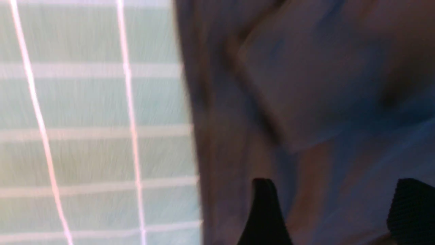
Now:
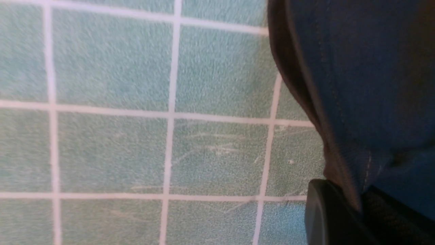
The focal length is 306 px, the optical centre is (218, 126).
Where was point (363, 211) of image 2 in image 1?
on the gripper
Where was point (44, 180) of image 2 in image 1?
out of view
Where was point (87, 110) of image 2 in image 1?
[93, 233]
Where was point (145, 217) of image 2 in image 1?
out of view
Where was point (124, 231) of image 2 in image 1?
out of view
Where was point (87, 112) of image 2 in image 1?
[93, 234]
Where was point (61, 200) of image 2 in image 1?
out of view
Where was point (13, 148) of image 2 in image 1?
out of view
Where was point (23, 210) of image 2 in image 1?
out of view
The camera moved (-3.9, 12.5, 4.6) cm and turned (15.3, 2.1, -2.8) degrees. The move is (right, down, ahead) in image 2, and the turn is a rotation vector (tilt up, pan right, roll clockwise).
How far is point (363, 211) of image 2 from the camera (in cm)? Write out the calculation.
Match in image 1: it moves with the camera, so can't triangulate
Depth ~ 9.5 cm
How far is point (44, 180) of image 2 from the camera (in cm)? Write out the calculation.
Match in image 1: out of view, so can't triangulate
Depth ~ 13.5 cm
